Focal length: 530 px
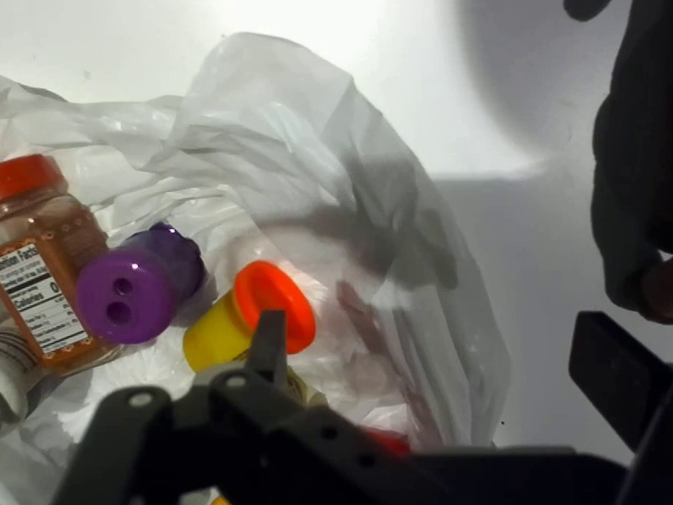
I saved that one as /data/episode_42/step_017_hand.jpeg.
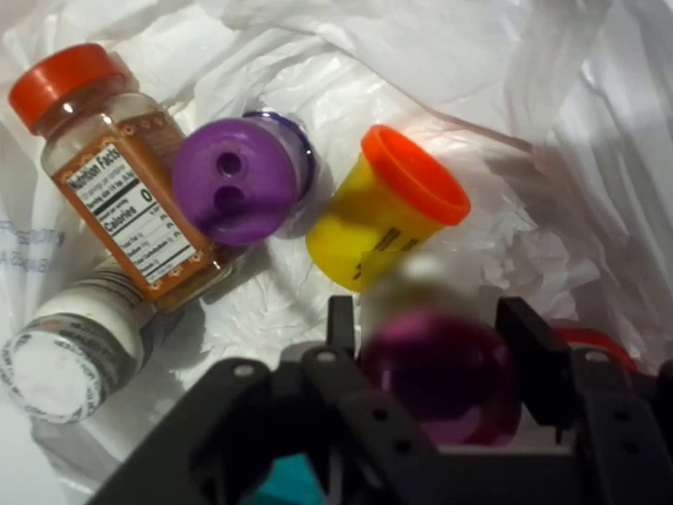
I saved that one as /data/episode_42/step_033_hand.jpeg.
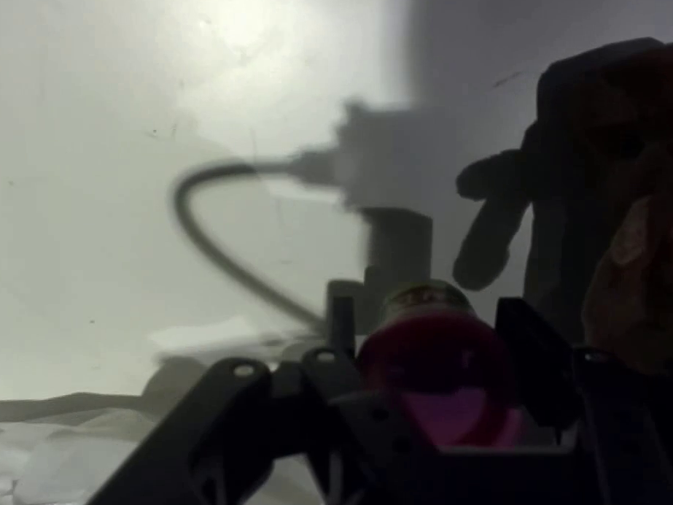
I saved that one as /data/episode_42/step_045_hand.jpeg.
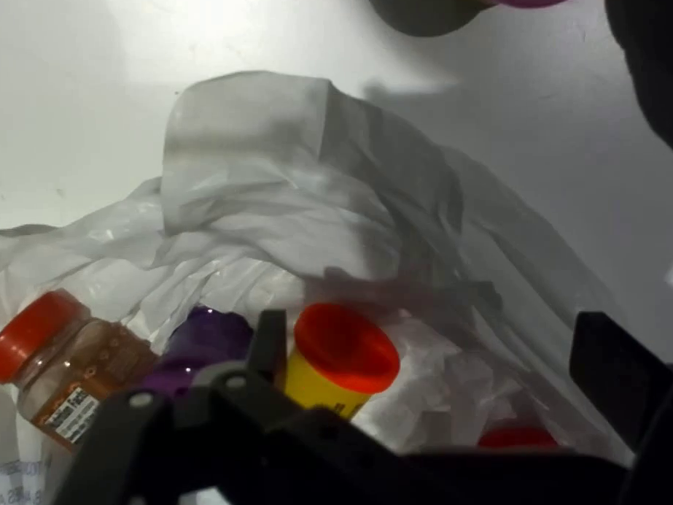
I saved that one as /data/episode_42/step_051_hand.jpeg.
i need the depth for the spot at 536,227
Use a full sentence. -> The camera sees the spot at 536,227 at a depth of 21.9 cm.
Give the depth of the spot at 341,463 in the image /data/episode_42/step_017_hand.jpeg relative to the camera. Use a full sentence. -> Along the camera's viewing axis, the spot at 341,463 in the image /data/episode_42/step_017_hand.jpeg is 8.4 cm out.
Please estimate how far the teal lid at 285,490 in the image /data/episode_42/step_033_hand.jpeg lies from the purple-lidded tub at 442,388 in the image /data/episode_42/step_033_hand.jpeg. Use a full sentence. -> The straight-line distance between the teal lid at 285,490 in the image /data/episode_42/step_033_hand.jpeg and the purple-lidded tub at 442,388 in the image /data/episode_42/step_033_hand.jpeg is 13.0 cm.
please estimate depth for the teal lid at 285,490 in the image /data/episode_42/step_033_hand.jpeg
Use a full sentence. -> The teal lid at 285,490 in the image /data/episode_42/step_033_hand.jpeg is at a depth of 24.1 cm.
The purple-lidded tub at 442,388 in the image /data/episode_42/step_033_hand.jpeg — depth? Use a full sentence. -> The purple-lidded tub at 442,388 in the image /data/episode_42/step_033_hand.jpeg sits 14.6 cm from the camera.
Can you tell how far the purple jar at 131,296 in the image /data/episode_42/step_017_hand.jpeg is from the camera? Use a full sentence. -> Relative to the camera, the purple jar at 131,296 in the image /data/episode_42/step_017_hand.jpeg sits at a depth of 23.9 cm.
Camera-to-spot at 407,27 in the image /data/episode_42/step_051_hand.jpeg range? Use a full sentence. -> In camera coordinates, the spot at 407,27 in the image /data/episode_42/step_051_hand.jpeg has a depth of 22.7 cm.
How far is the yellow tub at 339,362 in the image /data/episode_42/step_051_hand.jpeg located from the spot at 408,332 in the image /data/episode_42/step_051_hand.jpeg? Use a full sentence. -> The straight-line distance between the yellow tub at 339,362 in the image /data/episode_42/step_051_hand.jpeg and the spot at 408,332 in the image /data/episode_42/step_051_hand.jpeg is 4.4 cm.
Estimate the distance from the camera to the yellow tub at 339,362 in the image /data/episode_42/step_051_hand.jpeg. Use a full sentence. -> The distance from the camera to the yellow tub at 339,362 in the image /data/episode_42/step_051_hand.jpeg is 22.9 cm.
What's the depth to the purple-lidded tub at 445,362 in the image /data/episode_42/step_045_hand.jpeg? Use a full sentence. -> The depth of the purple-lidded tub at 445,362 in the image /data/episode_42/step_045_hand.jpeg is 15.0 cm.
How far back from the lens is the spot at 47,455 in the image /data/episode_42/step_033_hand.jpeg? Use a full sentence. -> From the lens, the spot at 47,455 in the image /data/episode_42/step_033_hand.jpeg is about 21.0 cm away.
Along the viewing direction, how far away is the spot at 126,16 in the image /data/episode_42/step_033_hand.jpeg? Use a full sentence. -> Along the camera's viewing axis, the spot at 126,16 in the image /data/episode_42/step_033_hand.jpeg is 21.4 cm out.
